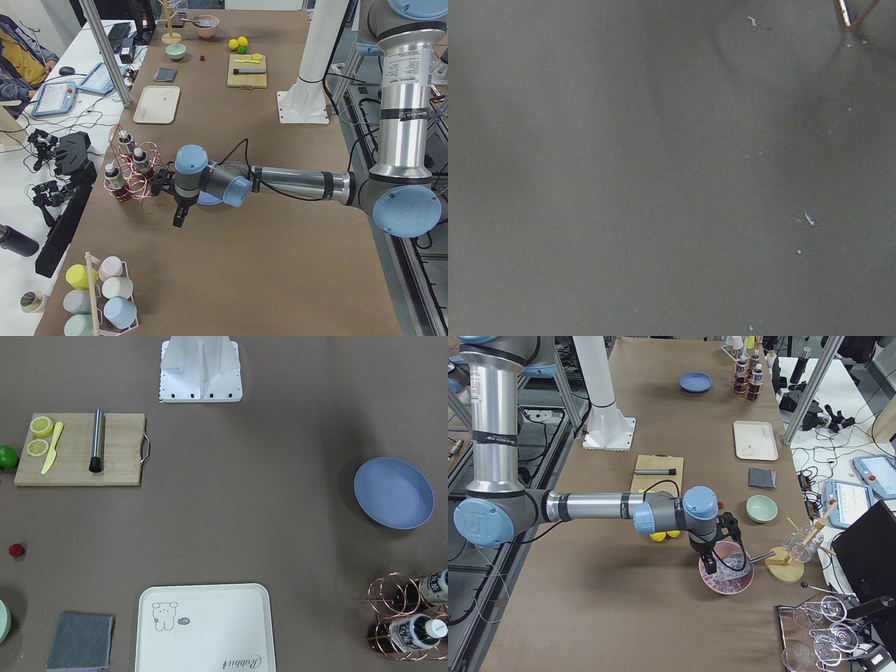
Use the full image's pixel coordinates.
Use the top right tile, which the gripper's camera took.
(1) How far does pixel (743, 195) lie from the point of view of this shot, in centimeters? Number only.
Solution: 37.0
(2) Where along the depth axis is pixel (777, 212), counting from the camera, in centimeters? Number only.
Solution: 36.8
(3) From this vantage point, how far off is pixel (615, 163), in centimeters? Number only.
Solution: 37.0
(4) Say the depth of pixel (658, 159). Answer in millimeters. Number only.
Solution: 372
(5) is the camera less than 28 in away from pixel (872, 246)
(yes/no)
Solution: yes
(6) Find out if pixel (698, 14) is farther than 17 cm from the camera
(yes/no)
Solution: yes
